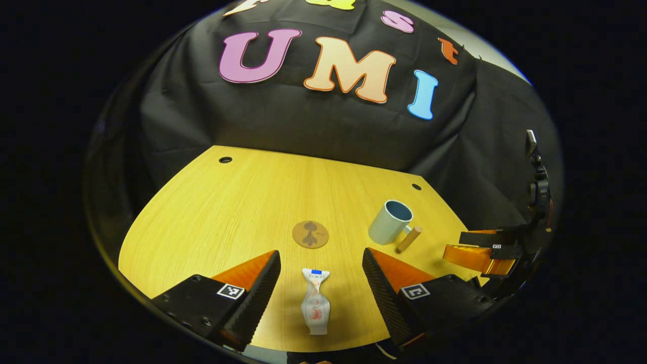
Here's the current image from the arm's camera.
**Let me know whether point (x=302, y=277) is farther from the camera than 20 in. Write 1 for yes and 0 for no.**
0

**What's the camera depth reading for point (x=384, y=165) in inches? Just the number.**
30.3

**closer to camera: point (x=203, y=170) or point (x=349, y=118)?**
point (x=203, y=170)

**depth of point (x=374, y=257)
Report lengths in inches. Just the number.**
5.0

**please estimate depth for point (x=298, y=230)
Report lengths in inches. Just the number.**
13.6

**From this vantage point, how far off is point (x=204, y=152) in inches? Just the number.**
21.3

